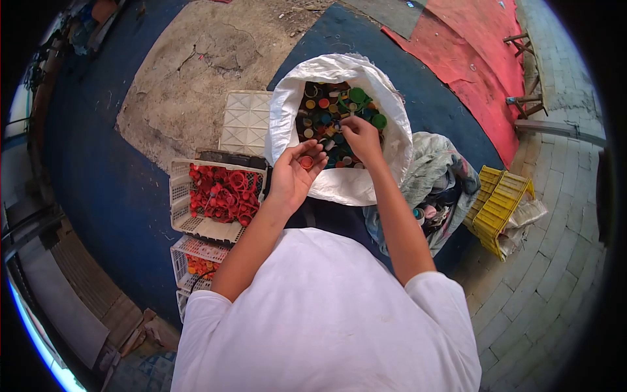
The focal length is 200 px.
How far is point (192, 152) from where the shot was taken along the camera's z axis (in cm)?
130.6

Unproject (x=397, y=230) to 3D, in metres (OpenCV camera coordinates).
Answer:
(0.178, 0.064, 0.359)

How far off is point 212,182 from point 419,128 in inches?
55.54

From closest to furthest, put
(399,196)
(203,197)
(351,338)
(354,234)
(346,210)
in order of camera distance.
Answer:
(351,338) < (399,196) < (354,234) < (346,210) < (203,197)

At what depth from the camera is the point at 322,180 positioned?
48.5 cm

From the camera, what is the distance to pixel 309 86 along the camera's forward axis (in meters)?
0.608

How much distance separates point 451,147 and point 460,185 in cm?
18.2

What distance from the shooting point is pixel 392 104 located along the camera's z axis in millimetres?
393

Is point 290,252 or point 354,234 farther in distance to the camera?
point 354,234

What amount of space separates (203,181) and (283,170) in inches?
29.46

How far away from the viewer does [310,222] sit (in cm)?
47.3

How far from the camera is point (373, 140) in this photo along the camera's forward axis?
41.7 centimetres

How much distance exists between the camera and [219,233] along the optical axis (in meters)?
0.899

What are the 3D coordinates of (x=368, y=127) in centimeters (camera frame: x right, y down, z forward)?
(14.1, -15.9, 42.3)

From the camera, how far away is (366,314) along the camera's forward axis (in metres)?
0.214

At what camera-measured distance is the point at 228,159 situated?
0.917m

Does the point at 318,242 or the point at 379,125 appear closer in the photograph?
the point at 318,242

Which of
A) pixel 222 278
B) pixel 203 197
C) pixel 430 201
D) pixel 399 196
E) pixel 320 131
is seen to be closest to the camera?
pixel 222 278

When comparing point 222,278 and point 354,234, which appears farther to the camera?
point 354,234

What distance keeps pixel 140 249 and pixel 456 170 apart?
2841 millimetres

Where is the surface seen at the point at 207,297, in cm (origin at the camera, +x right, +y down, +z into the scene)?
(-17.6, 17.8, 29.3)

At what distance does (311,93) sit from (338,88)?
9.5 cm

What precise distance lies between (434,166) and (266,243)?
24.19 inches
